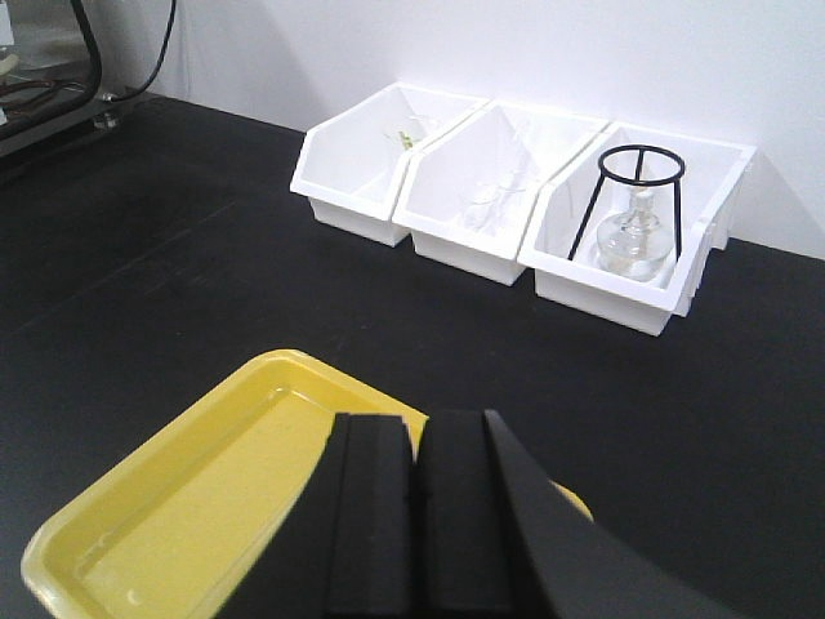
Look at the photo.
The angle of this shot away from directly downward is 51 degrees.
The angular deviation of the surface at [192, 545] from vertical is 89 degrees.
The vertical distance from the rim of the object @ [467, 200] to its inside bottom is 10.4 centimeters.
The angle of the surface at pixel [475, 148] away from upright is 8 degrees.
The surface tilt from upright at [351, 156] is 10 degrees.
